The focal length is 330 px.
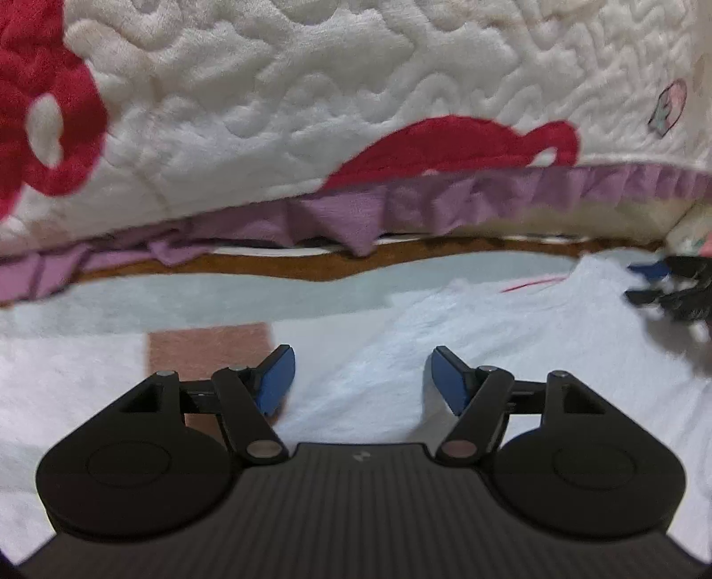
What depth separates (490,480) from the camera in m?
0.05

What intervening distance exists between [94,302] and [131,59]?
0.13 m

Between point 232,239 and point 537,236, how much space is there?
9.31 inches

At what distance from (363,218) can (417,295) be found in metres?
0.06

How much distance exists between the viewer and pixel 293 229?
19.2cm

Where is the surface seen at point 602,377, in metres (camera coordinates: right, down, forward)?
(0.179, 0.073, 0.193)

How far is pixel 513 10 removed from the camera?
0.11 metres

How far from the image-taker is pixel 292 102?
132 millimetres

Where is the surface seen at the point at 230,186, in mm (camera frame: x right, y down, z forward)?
(-66, -47, 156)

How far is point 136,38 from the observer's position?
0.277 ft

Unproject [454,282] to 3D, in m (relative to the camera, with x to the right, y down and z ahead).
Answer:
(0.062, 0.002, 0.217)

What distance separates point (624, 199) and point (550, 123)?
147 mm

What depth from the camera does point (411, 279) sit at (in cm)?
21.0

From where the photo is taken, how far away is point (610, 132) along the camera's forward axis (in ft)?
0.58

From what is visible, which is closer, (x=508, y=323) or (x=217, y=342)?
(x=217, y=342)

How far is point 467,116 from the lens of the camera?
0.16 m

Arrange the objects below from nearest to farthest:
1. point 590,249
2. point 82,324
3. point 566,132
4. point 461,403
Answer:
point 461,403, point 82,324, point 566,132, point 590,249

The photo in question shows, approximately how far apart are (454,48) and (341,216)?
0.11 m

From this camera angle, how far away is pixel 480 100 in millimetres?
149

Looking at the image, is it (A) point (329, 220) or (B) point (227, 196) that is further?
(A) point (329, 220)

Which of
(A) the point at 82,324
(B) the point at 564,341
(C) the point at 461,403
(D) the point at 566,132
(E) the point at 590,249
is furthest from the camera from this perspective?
(E) the point at 590,249

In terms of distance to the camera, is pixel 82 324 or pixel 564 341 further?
pixel 564 341
